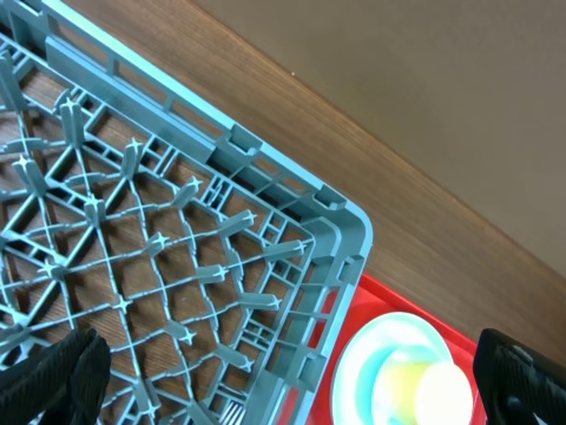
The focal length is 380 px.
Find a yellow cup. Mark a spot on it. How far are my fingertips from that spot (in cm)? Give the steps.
Where the fingertips would meet: at (287, 349), depth: about 9.5 cm
Yellow cup: at (421, 391), depth: about 36.3 cm
Forward = object depth - fingertip depth = 36.3 - 9.5 = 26.8 cm
Right of the fingertips: about 12.5 cm
Down from the fingertips: about 13.5 cm
Straight-line distance = sqrt(forward^2 + right^2 + down^2) = sqrt(26.8^2 + 12.5^2 + 13.5^2) = 32.5 cm
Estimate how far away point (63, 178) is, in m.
0.339
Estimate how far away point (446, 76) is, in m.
0.399
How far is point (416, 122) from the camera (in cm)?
47.4
